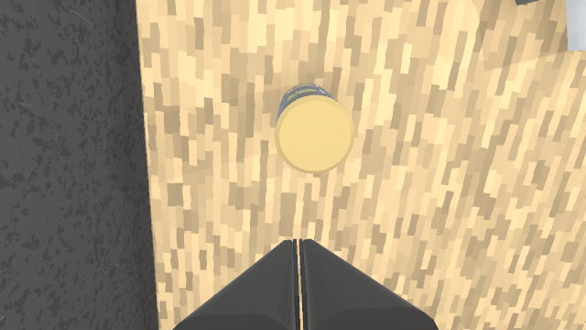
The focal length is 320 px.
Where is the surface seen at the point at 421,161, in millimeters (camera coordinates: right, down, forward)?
(158, -4, 399)

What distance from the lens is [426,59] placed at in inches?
14.19

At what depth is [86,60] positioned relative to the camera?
0.310 metres

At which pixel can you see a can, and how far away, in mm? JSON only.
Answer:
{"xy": [313, 129], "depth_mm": 259}

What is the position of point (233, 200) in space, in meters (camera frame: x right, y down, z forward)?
(-0.076, 0.045, 0.411)

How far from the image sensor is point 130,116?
1.332 ft

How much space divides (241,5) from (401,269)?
38.9cm

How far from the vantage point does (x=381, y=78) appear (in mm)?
366

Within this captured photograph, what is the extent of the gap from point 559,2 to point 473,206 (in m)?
0.244

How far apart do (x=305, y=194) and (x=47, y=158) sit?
10.41 inches

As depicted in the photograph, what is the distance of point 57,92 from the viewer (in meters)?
0.273

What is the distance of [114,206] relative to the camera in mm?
382

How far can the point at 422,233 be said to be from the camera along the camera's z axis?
43.1 centimetres

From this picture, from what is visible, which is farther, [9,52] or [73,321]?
[73,321]

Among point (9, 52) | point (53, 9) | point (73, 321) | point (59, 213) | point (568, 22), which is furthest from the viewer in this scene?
point (568, 22)

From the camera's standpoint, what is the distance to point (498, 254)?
1.454 feet

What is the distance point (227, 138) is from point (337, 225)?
0.587 ft

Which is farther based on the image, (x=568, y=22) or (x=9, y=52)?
(x=568, y=22)
